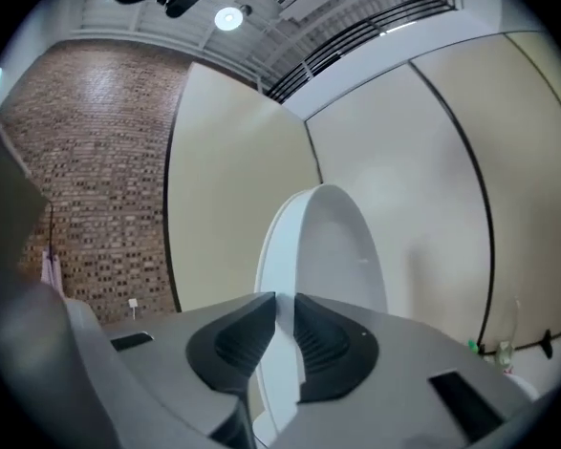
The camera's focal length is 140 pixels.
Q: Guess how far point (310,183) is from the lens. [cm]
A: About 83.7 centimeters
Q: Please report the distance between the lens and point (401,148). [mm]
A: About 555 millimeters
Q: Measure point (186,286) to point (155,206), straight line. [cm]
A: About 162.0 centimeters
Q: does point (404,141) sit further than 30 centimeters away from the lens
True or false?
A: True
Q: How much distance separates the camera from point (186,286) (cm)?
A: About 34.1 centimeters
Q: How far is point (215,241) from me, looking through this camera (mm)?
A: About 422 millimeters
